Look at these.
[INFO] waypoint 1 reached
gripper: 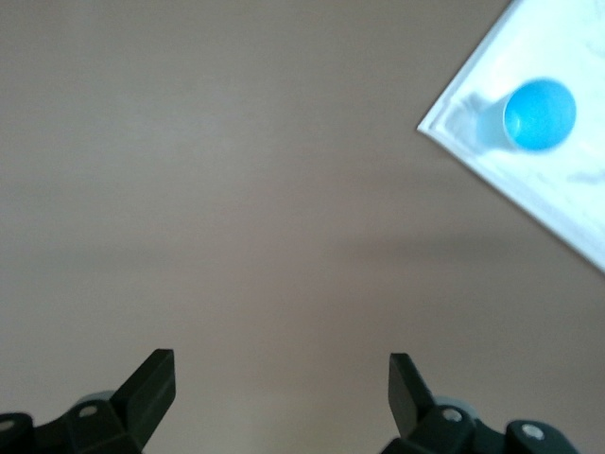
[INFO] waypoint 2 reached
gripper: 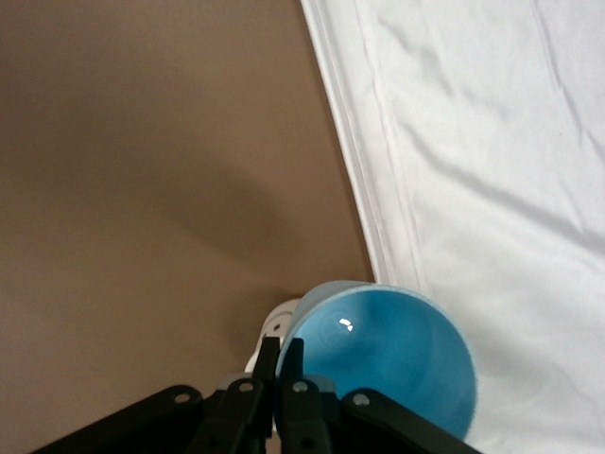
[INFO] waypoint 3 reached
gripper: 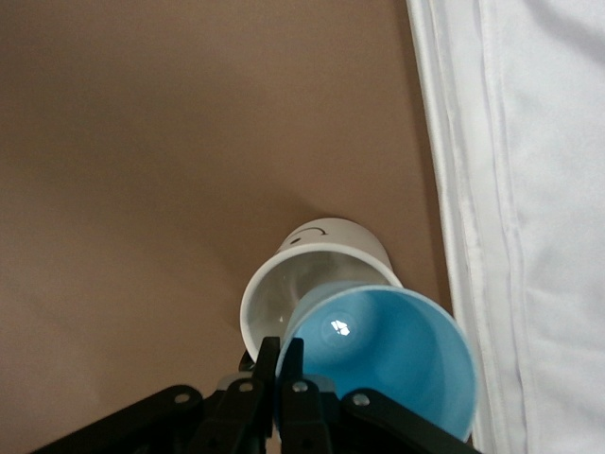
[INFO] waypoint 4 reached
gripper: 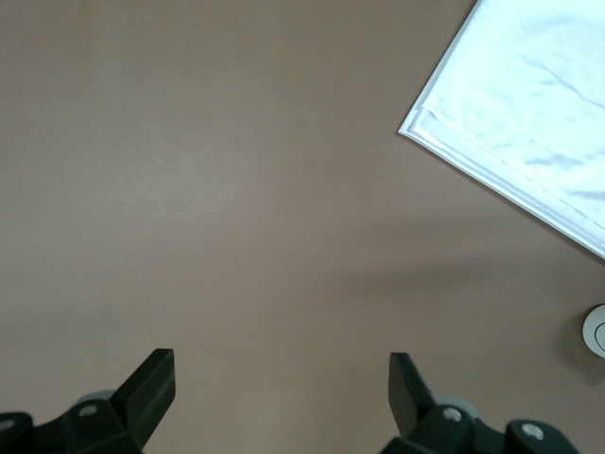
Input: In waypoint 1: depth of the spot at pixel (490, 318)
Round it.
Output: 0.47 m.
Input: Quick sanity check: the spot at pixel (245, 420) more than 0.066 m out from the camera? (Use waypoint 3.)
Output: Yes.
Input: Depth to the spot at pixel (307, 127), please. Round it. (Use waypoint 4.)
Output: 0.57 m.
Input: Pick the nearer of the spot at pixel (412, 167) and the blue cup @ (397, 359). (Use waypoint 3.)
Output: The blue cup @ (397, 359).
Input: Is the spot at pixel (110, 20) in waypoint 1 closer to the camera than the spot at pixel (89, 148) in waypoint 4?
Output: Yes.
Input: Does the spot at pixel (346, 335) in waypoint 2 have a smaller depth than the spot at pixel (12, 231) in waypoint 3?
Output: Yes.
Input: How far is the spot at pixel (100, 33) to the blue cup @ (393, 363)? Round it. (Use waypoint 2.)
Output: 0.32 m.
